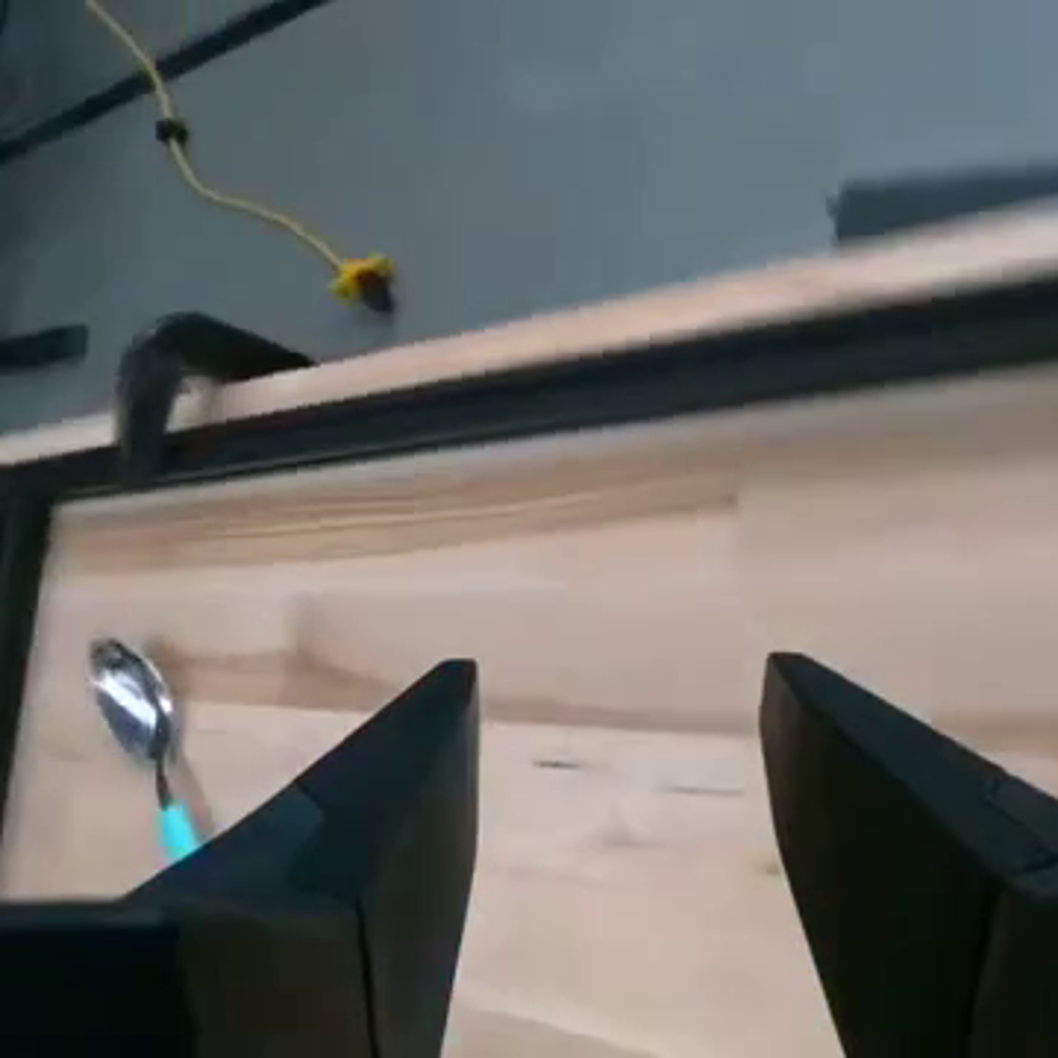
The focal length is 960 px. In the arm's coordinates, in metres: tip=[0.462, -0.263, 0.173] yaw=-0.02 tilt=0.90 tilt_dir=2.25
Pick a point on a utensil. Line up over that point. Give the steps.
Utensil: at (127, 680)
Where the gripper would land: (991, 754)
Offset right in the picture ≈ -0.333 m
Offset up in the picture ≈ 0.040 m
Picture right, in the arm's axes = (cos(yaw), sin(yaw)) = (cos(-0.02), sin(-0.02)) = (1.000, -0.020)
Picture up, in the arm's axes = (-sin(yaw), cos(yaw)) = (0.020, 1.000)
Move = offset right · picture right + offset up · picture up = -0.333 · (1.000, -0.020) + 0.040 · (0.020, 1.000) = (-0.332, 0.047) m
Target = tip + move = (0.462, -0.263) + (-0.332, 0.047) = (0.130, -0.216) m
Distance to move = √((-0.332)² + 0.047²) = 0.335 m
Lined up already (within 0.02 m)? 0.335 ≥ 0.02, so no
